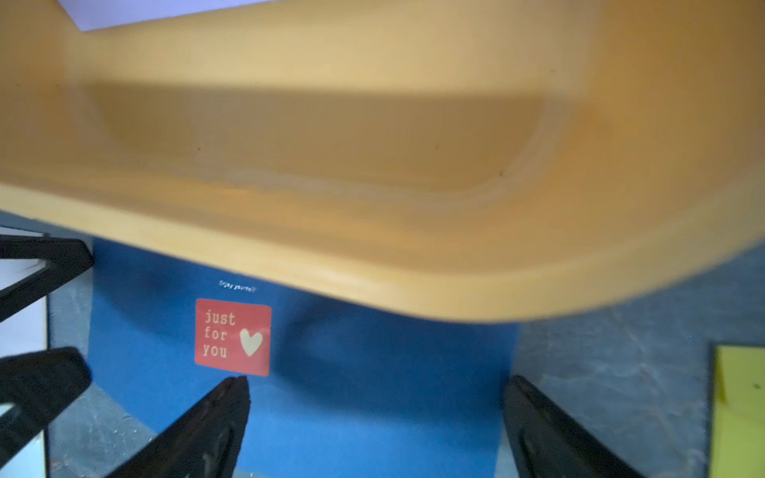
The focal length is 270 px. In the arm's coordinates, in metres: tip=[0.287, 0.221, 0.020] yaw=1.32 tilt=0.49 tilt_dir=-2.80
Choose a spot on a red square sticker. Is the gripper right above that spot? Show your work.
Red square sticker: at (232, 337)
Spot straight below the gripper: (387, 370)
Error right in the picture ≈ -0.075 m
Error up in the picture ≈ 0.003 m
Picture right, in the arm's axes = (cos(yaw), sin(yaw)) = (cos(1.32), sin(1.32)) = (0.248, 0.969)
Picture up, in the arm's axes = (-sin(yaw), cos(yaw)) = (-0.969, 0.248)
Move = error right · picture right + error up · picture up = -0.075 · (0.248, 0.969) + 0.003 · (-0.969, 0.248) = (-0.022, -0.072) m
Target = tip + move = (0.287, 0.221) + (-0.022, -0.072) = (0.265, 0.149) m
Distance to move = √((-0.022)² + (-0.072)²) = 0.075 m
Lined up (within 0.02 m)? 0.075 ≥ 0.02, so no
